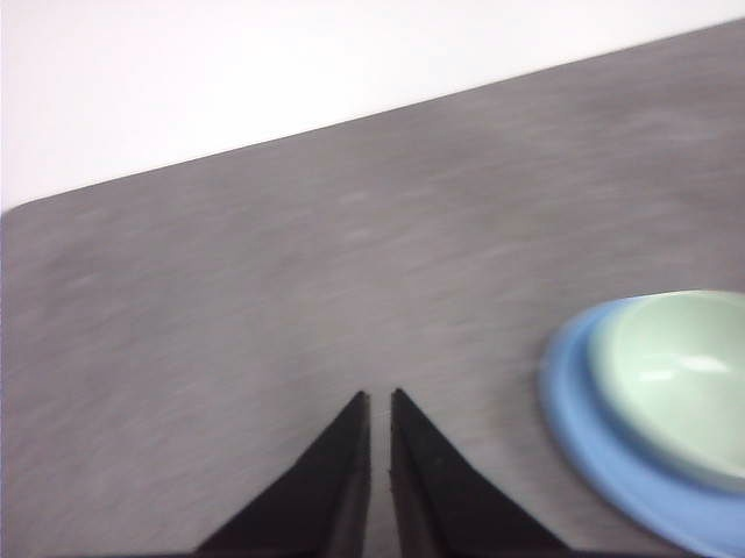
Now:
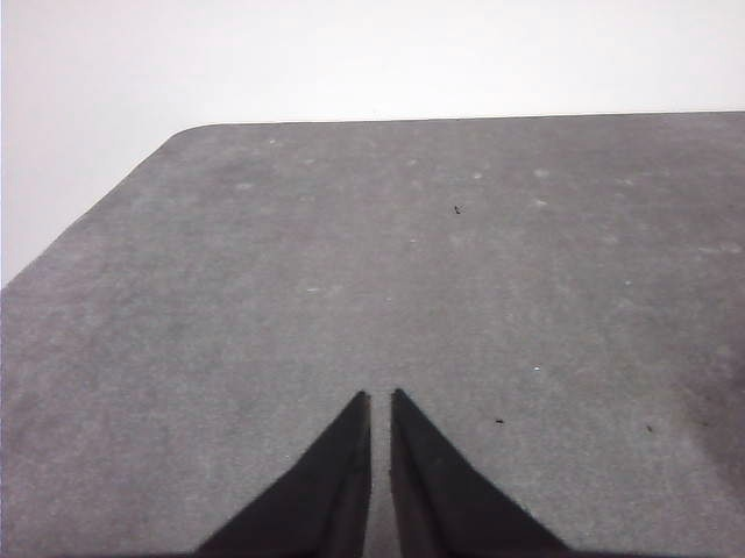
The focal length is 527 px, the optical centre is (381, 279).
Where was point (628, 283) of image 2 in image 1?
[438, 306]
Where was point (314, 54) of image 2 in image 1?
[112, 115]
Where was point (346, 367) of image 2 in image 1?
[231, 466]
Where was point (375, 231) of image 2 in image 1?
[225, 307]
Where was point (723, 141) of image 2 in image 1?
[499, 123]
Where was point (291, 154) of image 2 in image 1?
[121, 226]
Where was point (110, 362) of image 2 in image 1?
[20, 529]
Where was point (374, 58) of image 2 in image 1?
[175, 106]
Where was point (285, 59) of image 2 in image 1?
[83, 127]
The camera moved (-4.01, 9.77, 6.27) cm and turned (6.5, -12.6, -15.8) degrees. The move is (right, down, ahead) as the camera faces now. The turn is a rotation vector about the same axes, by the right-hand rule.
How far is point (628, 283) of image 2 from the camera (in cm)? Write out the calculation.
Same point in image 1: (438, 306)
Lens distortion: small
Without the rotation = (438, 306) rotated by (-6.5, 12.6, 15.8) degrees = (542, 401)
Parallax in y = 401 − 283 = 118 px
Pixels from centre = 401 − 279 = 122 px
Depth = (focal length × move down − pixels from centre × move ahead) / parallax = (527 × 9.77 − 122 × 6.27) / 118 = (5148.79 − 764.94) / 118 = 4383.85 / 118 = 37.2 cm
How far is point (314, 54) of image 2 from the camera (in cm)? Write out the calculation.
Same point in image 1: (112, 115)
Lens distortion: small
Without the rotation = (112, 115) rotated by (-6.5, 12.6, 15.8) degrees = (290, 143)
Parallax in y = 143 − 54 = 89 px
Pixels from centre = 143 − 279 = -136 px
Depth = (focal length × move down − pixels from centre × move ahead) / parallax = (527 × 9.77 − (-136) × 6.27) / 89 = (5148.79 − (-852.72)) / 89 = 6001.51 / 89 = 67.4 cm
